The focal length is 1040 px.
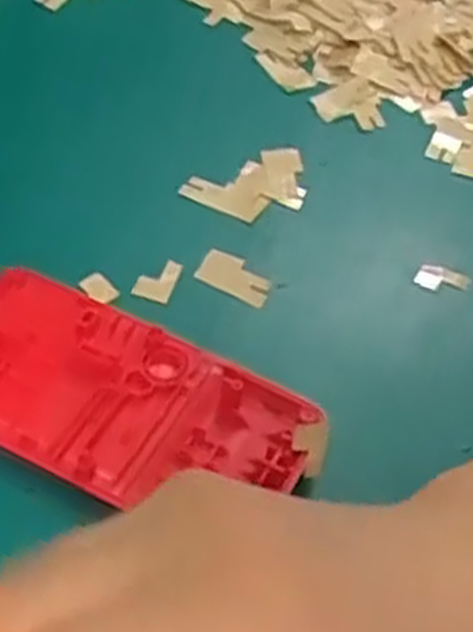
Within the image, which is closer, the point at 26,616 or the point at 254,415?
the point at 26,616

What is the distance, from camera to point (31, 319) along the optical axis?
0.345 meters

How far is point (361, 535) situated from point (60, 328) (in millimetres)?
149

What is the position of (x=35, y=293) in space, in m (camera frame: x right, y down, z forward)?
(-0.067, -0.008, 0.351)

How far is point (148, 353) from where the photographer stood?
33.7cm

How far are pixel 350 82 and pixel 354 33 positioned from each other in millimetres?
28

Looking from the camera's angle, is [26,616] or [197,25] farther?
[197,25]

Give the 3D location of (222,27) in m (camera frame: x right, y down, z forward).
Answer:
(-0.006, -0.130, 0.467)

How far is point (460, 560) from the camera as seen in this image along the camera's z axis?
0.776 ft

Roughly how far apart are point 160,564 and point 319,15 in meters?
0.331

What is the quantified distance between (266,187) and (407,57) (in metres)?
0.107

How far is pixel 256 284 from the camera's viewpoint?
0.371 metres

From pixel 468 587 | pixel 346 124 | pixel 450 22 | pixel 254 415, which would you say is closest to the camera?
pixel 468 587

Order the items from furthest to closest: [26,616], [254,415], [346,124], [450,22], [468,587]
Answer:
1. [450,22]
2. [346,124]
3. [254,415]
4. [468,587]
5. [26,616]

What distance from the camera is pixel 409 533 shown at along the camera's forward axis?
9.39 inches

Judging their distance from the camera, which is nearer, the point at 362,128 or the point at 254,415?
the point at 254,415

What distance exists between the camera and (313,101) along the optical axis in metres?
0.439

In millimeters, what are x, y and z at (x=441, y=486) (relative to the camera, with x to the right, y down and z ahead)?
(51, 42, 260)

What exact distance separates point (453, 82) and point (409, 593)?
29.2cm

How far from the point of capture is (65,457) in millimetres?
312

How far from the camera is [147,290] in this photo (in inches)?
14.59

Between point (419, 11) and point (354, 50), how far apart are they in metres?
0.048

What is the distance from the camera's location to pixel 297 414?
0.331 metres
